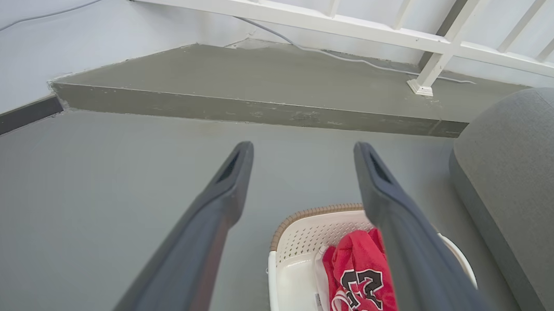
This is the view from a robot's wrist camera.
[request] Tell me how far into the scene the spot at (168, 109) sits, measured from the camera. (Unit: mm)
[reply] 625 mm
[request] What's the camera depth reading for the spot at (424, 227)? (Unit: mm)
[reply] 66 mm
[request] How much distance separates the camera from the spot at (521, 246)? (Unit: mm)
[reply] 429 mm
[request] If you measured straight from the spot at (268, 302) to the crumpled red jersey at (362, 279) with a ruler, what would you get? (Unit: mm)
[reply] 161 mm
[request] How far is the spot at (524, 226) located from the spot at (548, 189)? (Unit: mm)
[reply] 80 mm
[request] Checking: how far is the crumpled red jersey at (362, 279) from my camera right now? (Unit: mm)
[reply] 394 mm
